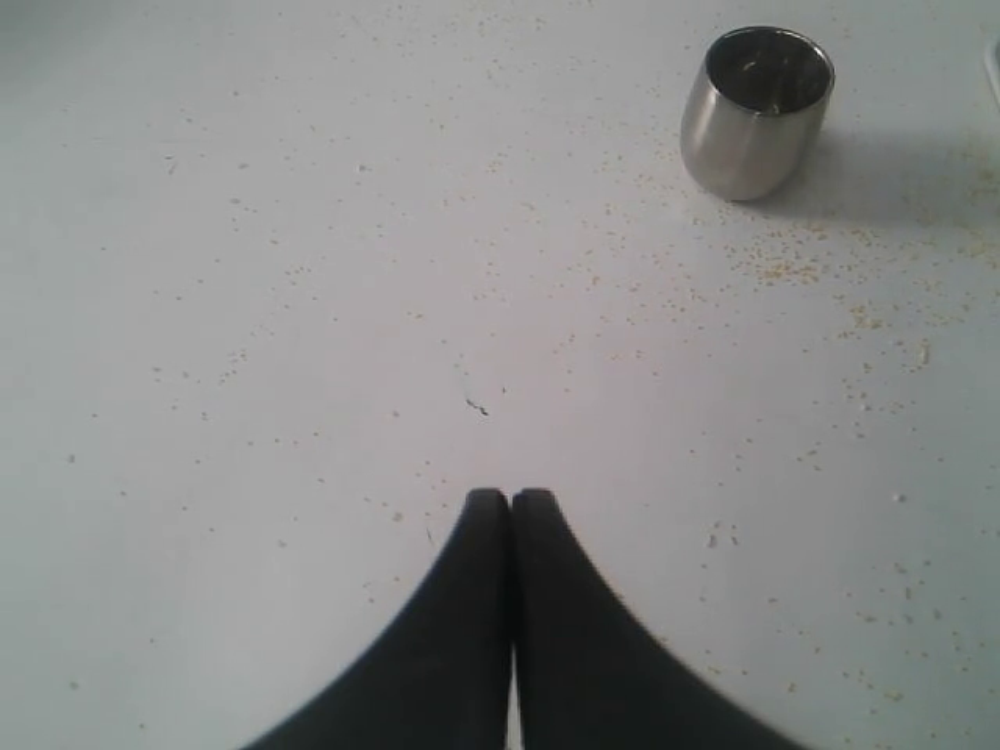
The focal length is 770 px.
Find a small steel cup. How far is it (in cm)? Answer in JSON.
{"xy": [761, 89], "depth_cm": 44.6}
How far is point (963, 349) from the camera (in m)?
0.407
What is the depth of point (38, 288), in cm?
44.7
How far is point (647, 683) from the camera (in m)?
0.069
